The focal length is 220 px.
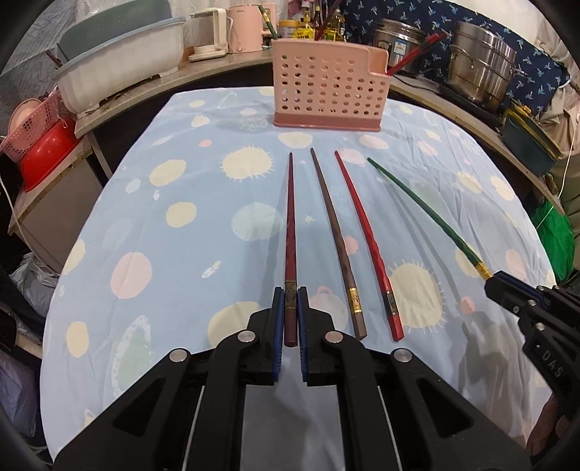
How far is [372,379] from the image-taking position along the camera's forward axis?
1.99 inches

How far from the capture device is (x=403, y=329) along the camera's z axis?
0.482 ft

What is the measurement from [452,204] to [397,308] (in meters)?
0.17

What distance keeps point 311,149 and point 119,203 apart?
26.1cm

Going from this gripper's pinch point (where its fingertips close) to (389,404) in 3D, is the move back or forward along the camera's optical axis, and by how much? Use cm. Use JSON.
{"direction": "back", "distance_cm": 8.1}

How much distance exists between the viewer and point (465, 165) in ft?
0.96

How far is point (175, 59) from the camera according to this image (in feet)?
1.43

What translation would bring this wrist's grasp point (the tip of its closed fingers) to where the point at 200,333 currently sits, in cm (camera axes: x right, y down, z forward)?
(-6.4, 3.6, 1.0)

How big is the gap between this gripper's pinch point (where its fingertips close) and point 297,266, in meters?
0.05

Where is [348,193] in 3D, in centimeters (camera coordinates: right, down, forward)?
(6.3, -4.5, 23.5)

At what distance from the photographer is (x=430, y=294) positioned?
16.4 centimetres

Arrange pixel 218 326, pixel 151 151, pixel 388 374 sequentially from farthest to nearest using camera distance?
pixel 151 151 → pixel 218 326 → pixel 388 374

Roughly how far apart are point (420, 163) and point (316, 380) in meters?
0.33

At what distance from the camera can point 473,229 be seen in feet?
0.68

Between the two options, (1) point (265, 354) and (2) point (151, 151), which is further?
(2) point (151, 151)

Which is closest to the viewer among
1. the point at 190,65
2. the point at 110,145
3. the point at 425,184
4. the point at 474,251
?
the point at 474,251

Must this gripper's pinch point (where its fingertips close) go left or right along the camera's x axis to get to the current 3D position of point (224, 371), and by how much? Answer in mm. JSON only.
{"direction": "left", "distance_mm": 19}

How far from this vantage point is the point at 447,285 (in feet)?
0.56

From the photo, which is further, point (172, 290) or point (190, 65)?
point (190, 65)

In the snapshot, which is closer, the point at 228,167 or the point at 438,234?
the point at 438,234

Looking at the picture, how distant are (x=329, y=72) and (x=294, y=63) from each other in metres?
0.05

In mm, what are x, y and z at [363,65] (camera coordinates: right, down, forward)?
(105, -245, 239)

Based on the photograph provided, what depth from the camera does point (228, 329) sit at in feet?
0.47

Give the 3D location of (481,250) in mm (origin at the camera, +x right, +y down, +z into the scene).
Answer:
(227, 19, 191)

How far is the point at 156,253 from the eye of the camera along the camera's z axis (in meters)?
0.18

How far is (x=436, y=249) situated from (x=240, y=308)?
193mm

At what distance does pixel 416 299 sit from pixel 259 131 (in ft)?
1.00
